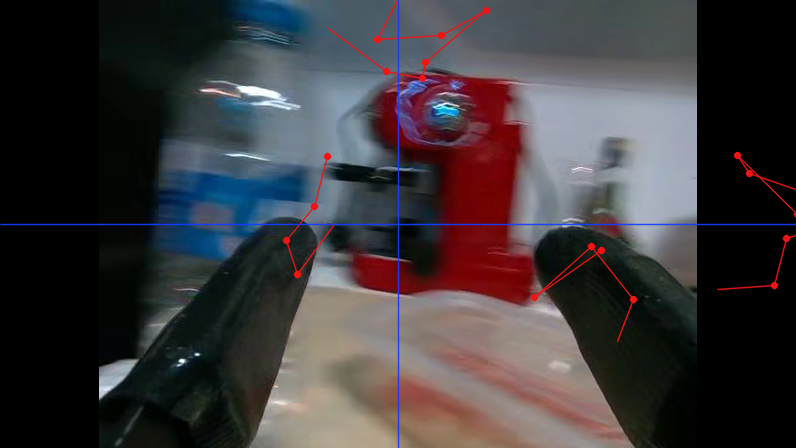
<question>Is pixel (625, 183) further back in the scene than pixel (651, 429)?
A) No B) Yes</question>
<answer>B</answer>
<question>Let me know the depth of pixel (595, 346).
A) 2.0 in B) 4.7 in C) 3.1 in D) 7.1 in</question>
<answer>C</answer>
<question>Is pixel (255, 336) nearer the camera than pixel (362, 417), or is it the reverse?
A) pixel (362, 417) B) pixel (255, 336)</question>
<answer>B</answer>
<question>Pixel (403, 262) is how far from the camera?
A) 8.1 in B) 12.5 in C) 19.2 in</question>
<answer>C</answer>
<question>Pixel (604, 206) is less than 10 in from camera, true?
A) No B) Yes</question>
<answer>A</answer>
